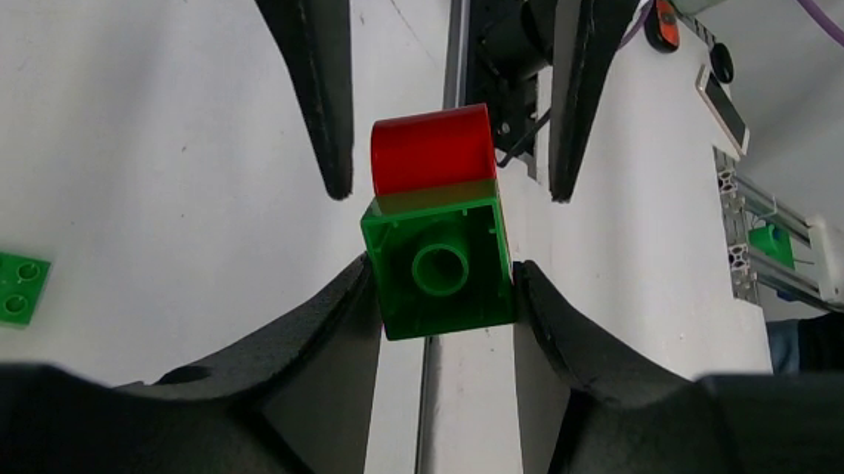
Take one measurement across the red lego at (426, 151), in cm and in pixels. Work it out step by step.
Real size ~ 3.1 cm
Opposite edges: (371, 160), (490, 141)
Size in the image = sqrt((490 - 371)**2 + (160 - 141)**2) = 121 px
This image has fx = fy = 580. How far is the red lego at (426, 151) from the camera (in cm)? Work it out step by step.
Distance = focal length * real size / size in the image = 580 * 3.1 / 121 = 14.9 cm
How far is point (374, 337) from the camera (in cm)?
12.9
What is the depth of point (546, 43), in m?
0.508
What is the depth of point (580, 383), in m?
0.072
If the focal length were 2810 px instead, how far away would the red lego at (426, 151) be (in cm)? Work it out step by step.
Distance = focal length * real size / size in the image = 2810 * 3.1 / 121 = 72.0 cm
